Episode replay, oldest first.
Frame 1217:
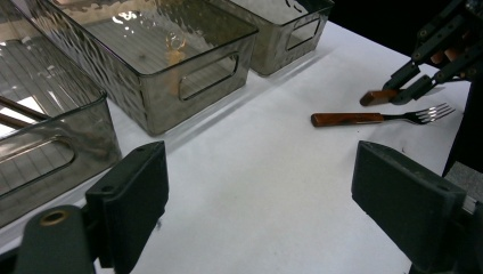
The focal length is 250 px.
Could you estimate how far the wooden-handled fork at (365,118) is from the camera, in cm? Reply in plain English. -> I'd estimate 31.5 cm.
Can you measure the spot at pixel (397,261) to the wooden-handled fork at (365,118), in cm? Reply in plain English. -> The distance is about 17.1 cm.
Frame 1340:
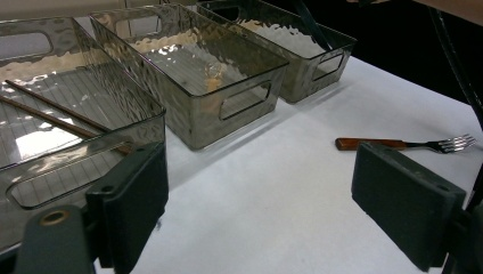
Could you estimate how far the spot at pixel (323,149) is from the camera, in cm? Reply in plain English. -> Approximately 32.0 cm.
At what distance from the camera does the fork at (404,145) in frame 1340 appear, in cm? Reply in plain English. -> 33.5 cm, roughly.
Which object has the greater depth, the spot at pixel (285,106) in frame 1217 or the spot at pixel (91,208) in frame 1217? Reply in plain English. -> I'd go with the spot at pixel (285,106) in frame 1217.
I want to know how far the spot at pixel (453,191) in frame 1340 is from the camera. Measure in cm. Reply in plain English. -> The camera is 6.3 cm from the spot at pixel (453,191) in frame 1340.
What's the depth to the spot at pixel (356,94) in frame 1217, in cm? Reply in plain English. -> Around 36.0 cm.
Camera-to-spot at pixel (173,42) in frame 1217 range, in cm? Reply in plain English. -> About 36.7 cm.
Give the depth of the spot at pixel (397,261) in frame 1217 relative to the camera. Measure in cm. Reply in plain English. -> 20.5 cm.
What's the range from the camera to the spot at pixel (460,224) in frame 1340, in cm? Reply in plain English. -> I'd say 6.2 cm.
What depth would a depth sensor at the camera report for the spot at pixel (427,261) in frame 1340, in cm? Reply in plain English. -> Depth: 6.8 cm.
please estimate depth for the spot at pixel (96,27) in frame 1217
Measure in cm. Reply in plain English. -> Roughly 37.0 cm from the viewpoint.
